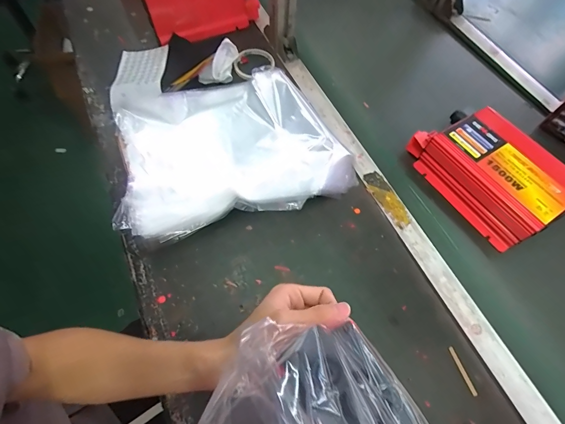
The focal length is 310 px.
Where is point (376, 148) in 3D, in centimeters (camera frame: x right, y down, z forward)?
(30.0, -20.4, 100.8)

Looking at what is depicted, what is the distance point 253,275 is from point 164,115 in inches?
12.80

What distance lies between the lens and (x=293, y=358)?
187 mm

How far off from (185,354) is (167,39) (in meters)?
0.669

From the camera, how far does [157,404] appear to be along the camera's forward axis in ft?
1.703

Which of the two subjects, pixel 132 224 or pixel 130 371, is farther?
pixel 132 224

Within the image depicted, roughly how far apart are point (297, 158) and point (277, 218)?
0.109 meters

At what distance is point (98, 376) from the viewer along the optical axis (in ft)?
0.956

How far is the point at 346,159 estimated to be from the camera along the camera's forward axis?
53.9cm

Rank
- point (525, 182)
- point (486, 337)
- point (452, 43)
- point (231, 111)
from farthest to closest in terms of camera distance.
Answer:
point (452, 43), point (231, 111), point (525, 182), point (486, 337)

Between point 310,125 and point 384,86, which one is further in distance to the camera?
point 384,86

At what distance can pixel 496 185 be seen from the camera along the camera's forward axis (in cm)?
48.7

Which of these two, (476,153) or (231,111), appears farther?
(231,111)

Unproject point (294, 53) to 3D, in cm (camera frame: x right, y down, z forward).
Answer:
(2.6, -34.5, 68.6)

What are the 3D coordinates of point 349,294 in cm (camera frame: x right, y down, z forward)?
(9.9, 12.1, 46.5)

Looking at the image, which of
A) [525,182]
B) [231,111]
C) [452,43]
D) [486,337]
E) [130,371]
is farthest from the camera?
[452,43]

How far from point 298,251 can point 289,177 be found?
0.387ft

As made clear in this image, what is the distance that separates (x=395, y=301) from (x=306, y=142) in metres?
0.289

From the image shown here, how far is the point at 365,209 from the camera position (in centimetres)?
52.3

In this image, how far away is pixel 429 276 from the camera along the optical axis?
47.0 cm

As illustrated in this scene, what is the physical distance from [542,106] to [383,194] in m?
0.423

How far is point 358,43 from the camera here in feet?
2.702

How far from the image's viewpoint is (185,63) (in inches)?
26.06
